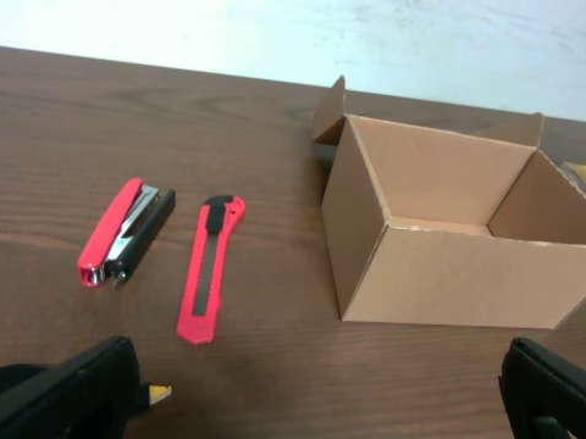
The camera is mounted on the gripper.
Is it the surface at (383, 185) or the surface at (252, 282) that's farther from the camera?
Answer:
The surface at (383, 185) is farther.
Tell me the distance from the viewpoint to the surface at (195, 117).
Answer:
Roughly 46.9 cm from the viewpoint.
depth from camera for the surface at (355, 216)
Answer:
Roughly 28.1 cm from the viewpoint.
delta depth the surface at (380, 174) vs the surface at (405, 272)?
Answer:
11.4 cm.
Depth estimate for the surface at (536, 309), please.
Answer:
29.5 cm from the camera.
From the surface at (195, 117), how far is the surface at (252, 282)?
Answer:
That's roughly 25.0 cm.
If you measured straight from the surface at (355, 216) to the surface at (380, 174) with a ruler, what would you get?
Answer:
The distance is about 9.9 cm.
